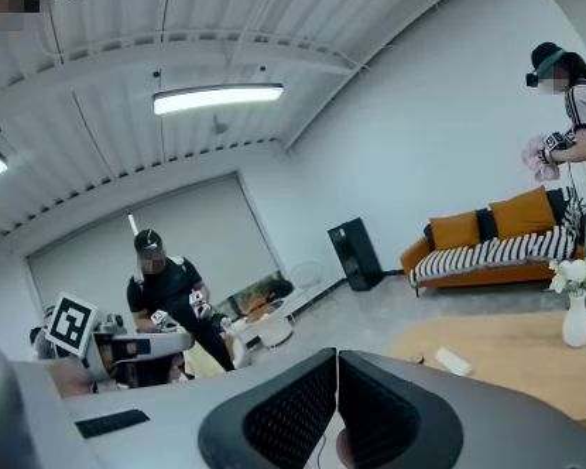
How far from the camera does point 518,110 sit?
1027 mm

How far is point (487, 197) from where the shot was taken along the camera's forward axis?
1488 millimetres

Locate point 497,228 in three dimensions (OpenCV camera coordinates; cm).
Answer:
(177.3, -8.4, 135.2)

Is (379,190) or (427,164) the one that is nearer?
(427,164)

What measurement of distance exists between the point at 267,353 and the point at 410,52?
12.261 ft

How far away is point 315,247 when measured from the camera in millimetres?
3572

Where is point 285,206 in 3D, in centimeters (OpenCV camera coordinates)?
(-12.1, -45.0, 352.7)

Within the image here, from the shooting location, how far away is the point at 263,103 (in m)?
2.518

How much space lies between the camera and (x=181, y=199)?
10.141ft

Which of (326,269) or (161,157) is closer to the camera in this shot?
(161,157)

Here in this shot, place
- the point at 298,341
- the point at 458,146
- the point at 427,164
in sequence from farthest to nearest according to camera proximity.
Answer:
1. the point at 298,341
2. the point at 427,164
3. the point at 458,146

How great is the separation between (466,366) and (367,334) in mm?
1401

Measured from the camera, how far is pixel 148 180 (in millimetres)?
2767

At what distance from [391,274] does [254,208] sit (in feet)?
7.663

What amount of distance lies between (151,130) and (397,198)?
2.927m

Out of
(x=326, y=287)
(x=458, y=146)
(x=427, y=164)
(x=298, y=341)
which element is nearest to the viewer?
(x=458, y=146)

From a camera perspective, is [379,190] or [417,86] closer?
[417,86]

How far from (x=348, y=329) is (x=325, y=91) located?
2978mm

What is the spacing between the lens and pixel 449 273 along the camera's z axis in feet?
4.874

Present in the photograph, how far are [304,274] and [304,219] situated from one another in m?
0.933

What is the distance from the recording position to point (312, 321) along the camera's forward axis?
2769mm

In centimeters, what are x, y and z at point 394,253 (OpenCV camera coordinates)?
(138.6, 25.7, 269.8)

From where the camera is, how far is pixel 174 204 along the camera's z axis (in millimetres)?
3039
